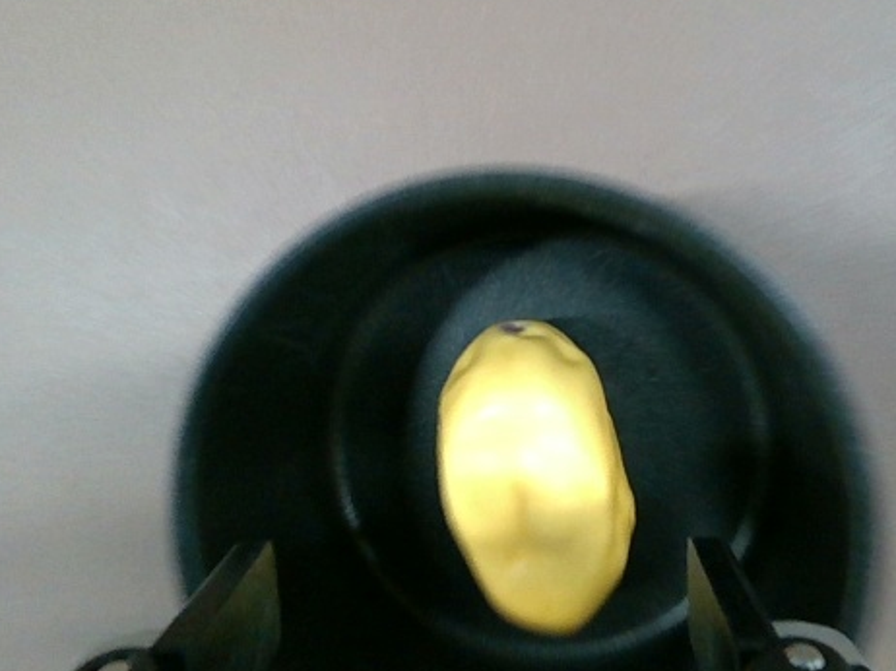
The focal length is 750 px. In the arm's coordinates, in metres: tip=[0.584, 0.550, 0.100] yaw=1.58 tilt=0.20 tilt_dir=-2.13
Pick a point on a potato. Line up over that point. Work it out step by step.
Potato: pixel (532, 476)
Where the gripper would land: (511, 510)
Error right in the image ≈ 0.006 m
Error up in the image ≈ 0.009 m
Image right, in the arm's axes = (cos(yaw), sin(yaw)) = (cos(1.58), sin(1.58)) = (-0.009, 1.000)
Image up, in the arm's axes = (-sin(yaw), cos(yaw)) = (-1.000, -0.009)
Move = error right × image right + error up × image up = 0.006 × (-0.009, 1.000) + 0.009 × (-1.000, -0.009) = (-0.009, 0.006) m
New position = tip + move = (0.584, 0.550) + (-0.009, 0.006) = (0.575, 0.556) m
Length of the move = √((-0.009)² + 0.006²) = 0.011 m
Lined up before moving (within 0.02 m)? 0.011 < 0.02, so yes
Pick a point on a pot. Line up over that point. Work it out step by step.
Pot: pixel (256, 398)
Where the gripper would land: (511, 510)
Error right in the image ≈ -0.071 m
Error up in the image ≈ 0.029 m
Image right, in the arm's axes = (cos(yaw), sin(yaw)) = (cos(1.58), sin(1.58)) = (-0.009, 1.000)
Image up, in the arm's axes = (-sin(yaw), cos(yaw)) = (-1.000, -0.009)
Move = error right × image right + error up × image up = -0.071 × (-0.009, 1.000) + 0.029 × (-1.000, -0.009) = (-0.028, -0.071) m
New position = tip + move = (0.584, 0.550) + (-0.028, -0.071) = (0.556, 0.479) m
Length of the move = √((-0.028)² + (-0.071)²) = 0.076 m
Lined up before moving (within 0.02 m)? 0.076 ≥ 0.02, so no
